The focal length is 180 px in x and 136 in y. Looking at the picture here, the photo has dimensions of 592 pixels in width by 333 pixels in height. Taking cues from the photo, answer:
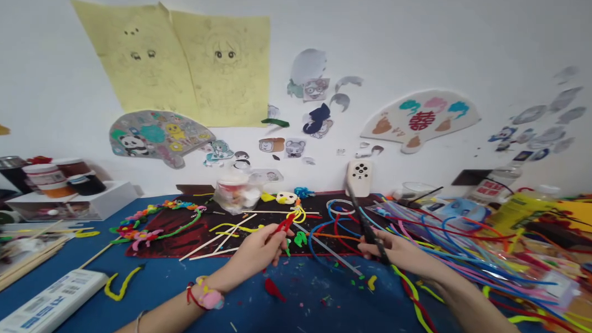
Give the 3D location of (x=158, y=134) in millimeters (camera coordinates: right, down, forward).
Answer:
(-414, -128, 486)

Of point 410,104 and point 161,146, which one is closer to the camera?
point 161,146

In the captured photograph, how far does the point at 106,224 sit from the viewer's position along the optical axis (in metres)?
0.385

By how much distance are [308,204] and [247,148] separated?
0.315 m

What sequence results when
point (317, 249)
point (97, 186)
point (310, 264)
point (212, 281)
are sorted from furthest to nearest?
point (97, 186) → point (317, 249) → point (310, 264) → point (212, 281)

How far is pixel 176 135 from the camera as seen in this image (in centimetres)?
49.3

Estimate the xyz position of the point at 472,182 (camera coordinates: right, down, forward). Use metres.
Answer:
(0.668, 0.094, 0.802)

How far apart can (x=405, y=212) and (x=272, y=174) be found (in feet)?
1.389

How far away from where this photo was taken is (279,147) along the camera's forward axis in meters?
0.581

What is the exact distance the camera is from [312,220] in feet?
1.598

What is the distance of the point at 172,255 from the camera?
0.309 metres

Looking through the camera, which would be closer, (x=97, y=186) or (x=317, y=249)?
(x=317, y=249)

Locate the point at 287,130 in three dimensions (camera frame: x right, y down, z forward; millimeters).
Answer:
(-30, -140, 557)

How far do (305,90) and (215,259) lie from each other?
1.922ft

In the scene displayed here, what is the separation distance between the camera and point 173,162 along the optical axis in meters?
0.534

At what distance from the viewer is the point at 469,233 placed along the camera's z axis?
1.719 feet

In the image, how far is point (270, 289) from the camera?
269 millimetres

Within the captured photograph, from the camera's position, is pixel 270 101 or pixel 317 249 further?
pixel 270 101

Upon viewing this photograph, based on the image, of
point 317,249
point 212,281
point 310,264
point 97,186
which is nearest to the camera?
point 212,281

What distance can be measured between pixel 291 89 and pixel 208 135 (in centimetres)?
28.6

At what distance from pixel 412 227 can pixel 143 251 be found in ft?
2.141

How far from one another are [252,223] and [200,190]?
0.311 m

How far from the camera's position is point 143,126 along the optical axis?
0.471 m
